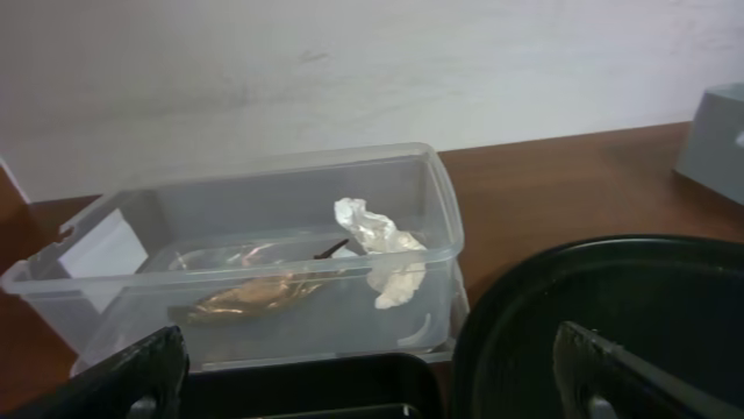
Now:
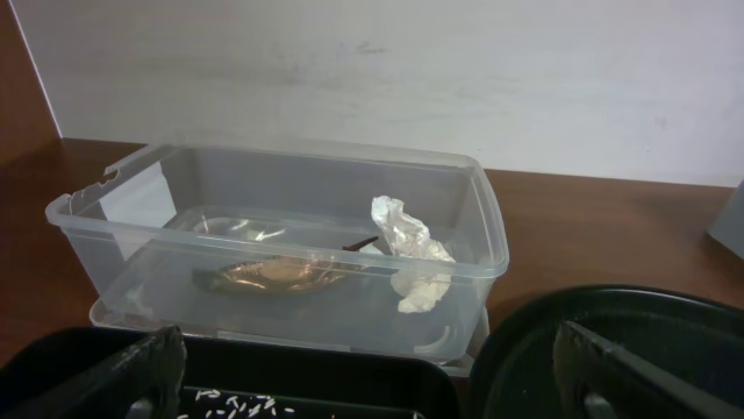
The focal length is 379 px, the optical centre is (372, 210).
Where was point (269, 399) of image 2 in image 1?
out of view
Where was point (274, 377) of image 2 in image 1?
[263, 398]
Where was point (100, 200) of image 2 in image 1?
[60, 259]
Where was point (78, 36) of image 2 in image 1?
[21, 100]
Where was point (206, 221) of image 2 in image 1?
[181, 258]
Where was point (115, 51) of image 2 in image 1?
[62, 107]
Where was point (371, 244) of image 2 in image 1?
[343, 248]
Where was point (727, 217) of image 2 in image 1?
[687, 151]
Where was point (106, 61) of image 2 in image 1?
[55, 118]
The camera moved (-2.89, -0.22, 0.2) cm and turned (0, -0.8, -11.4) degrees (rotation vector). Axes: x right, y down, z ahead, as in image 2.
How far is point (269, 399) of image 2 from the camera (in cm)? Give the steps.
Match in image 1: out of view, so can't triangulate
Depth by eye ~ 25.7 cm
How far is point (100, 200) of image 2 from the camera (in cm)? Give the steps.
Match in image 1: (60, 259)
Lens distortion: small
Corrected for the turn = (60, 259) rotated by (0, 0.8, 11.4) degrees = (65, 197)
Parallax in x = 65 - 100 = -35 px
Pixels from centre = 65 - 372 = -307 px
Depth = (focal length * move right - pixels from centre * move ahead) / parallax = (379 * (-2.89) - (-307) * 0.2) / (-35) = (-1095.31 - (-61.4)) / (-35) = -1033.91 / (-35) = 29.5 cm
